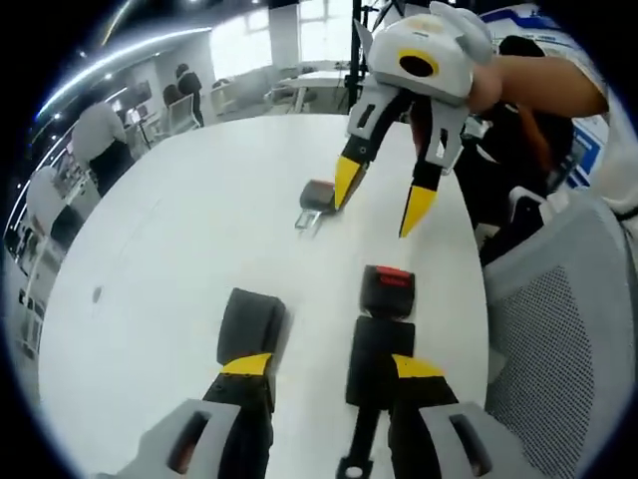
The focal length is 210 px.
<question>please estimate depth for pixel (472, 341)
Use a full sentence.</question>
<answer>In this image, the depth of pixel (472, 341) is roughly 0.167 m.</answer>
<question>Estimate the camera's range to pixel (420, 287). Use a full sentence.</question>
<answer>Pixel (420, 287) lies at roughly 0.208 m from the camera.</answer>
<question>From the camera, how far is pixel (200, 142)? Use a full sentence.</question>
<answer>The distance from the camera to pixel (200, 142) is 0.491 m.</answer>
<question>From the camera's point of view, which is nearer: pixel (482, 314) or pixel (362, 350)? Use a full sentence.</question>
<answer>Checking pixel (482, 314) against pixel (362, 350), the one with less depth is pixel (362, 350).</answer>
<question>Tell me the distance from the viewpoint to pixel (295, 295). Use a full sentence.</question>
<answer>The distance between the lens and pixel (295, 295) is 0.207 m.</answer>
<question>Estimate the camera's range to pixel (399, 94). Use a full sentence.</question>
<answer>From the lens, pixel (399, 94) is about 0.138 m away.</answer>
